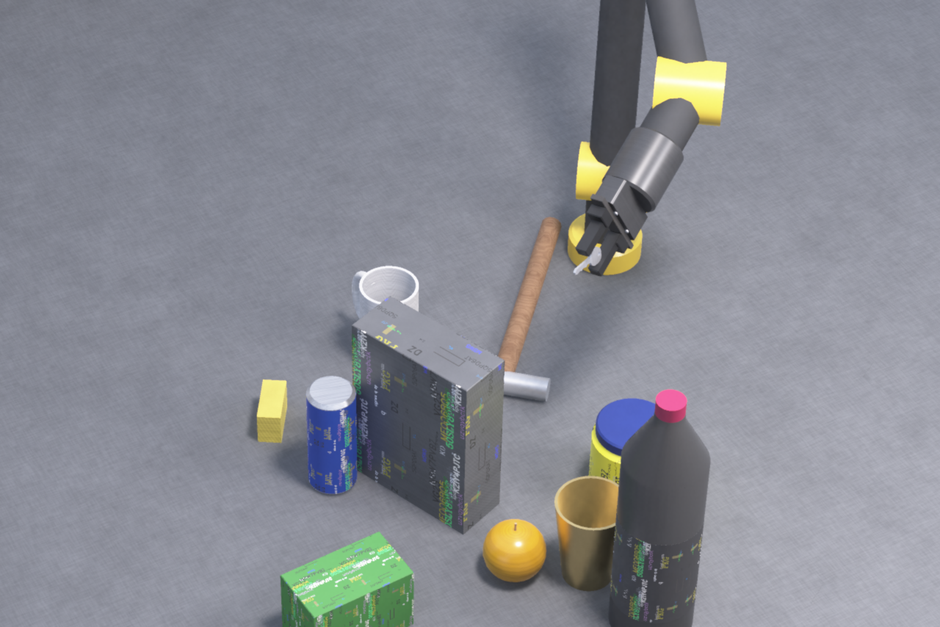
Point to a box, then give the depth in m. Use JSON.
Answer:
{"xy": [428, 413], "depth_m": 2.747}

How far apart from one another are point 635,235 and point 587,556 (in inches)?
13.41

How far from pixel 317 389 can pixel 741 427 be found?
0.50 meters

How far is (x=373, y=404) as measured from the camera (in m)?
2.80

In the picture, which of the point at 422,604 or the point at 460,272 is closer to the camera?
the point at 422,604

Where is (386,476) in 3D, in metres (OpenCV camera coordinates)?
(-0.091, 0.177, 2.859)

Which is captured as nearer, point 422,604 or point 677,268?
point 422,604

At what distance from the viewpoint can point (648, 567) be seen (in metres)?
2.63

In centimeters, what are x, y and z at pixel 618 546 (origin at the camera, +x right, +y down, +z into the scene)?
(14.9, 23.4, 264.4)

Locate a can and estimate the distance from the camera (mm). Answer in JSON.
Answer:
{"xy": [331, 435], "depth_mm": 2799}

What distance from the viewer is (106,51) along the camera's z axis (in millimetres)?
3470

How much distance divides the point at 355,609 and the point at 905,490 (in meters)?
0.65

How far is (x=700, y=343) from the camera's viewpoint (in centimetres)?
305.9

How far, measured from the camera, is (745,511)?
285.7 centimetres

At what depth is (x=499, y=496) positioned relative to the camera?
2849 millimetres

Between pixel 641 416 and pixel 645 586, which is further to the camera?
pixel 641 416

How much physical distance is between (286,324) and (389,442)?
1.005ft

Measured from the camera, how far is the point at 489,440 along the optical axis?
2.77 metres

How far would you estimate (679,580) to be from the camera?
2.64 meters
